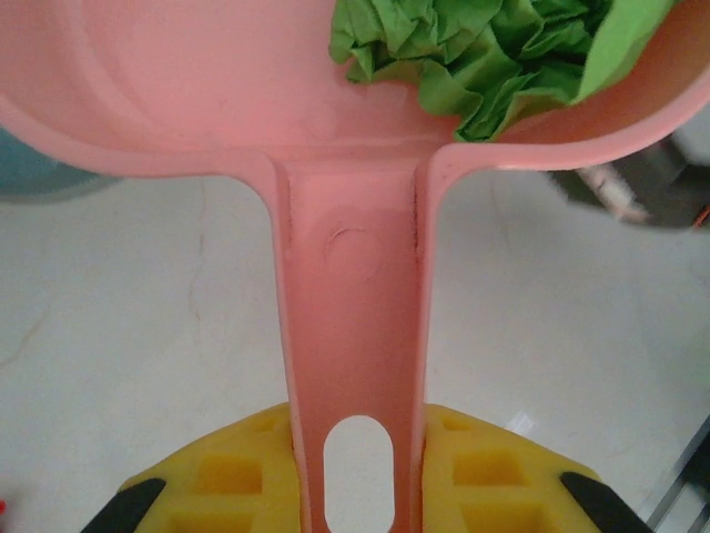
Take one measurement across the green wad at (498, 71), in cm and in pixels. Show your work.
Physical size ≈ 5.9 cm
Opposite edges: (347, 71), (629, 71)
Size in the image = 629 - 347 = 282 px
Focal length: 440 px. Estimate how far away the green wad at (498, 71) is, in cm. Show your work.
Depth = focal length × physical size / size in the image = 440 × 5.9 / 282 = 9.2 cm
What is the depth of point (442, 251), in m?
0.374
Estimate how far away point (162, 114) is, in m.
0.098
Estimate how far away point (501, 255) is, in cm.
38.0
